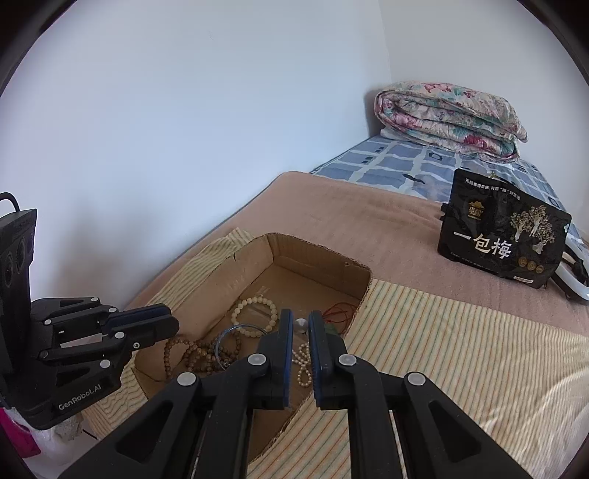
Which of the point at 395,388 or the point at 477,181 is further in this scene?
the point at 477,181

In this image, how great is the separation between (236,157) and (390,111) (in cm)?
78.8

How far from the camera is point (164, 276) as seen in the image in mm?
377

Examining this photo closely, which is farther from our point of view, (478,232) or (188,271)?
(188,271)

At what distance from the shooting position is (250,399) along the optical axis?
0.203 ft

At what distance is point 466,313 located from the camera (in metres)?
0.234

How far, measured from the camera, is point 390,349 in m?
0.229

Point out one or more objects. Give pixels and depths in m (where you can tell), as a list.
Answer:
- black snack bag (500, 235)
- cream bead bracelet (242, 303)
- open cardboard box (220, 272): 0.282 m
- metal bangle (220, 338)

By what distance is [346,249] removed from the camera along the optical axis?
0.367 m

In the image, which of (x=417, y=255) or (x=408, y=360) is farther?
(x=417, y=255)

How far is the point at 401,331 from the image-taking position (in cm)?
24.4

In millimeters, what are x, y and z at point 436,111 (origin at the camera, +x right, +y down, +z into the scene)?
(611, -630, 693)

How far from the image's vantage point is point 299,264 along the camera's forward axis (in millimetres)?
318

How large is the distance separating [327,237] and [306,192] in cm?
17.8

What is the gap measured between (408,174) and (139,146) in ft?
2.202

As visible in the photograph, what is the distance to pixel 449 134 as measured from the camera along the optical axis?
717mm

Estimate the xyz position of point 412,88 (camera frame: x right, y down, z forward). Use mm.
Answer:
(499, -716, 677)

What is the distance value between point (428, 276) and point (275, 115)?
20.12 inches
